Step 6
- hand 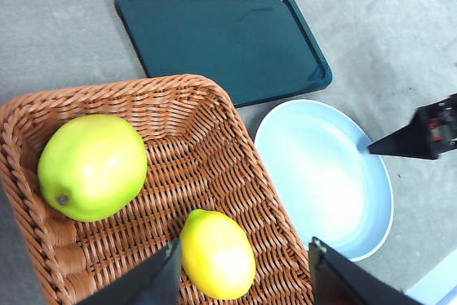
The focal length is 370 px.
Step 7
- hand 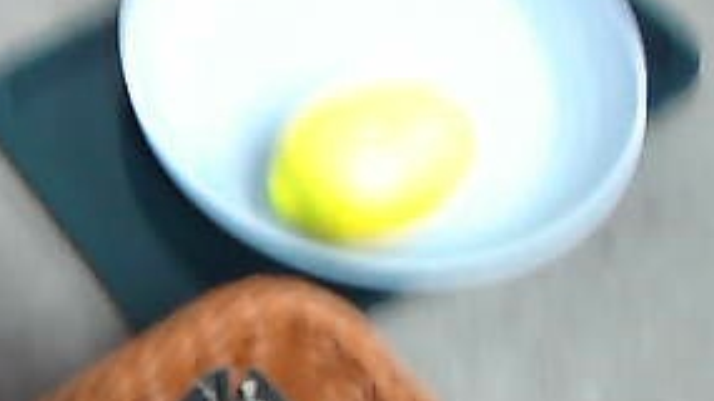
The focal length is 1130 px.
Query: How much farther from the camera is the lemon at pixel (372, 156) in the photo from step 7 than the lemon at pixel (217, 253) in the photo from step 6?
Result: 9.1 cm
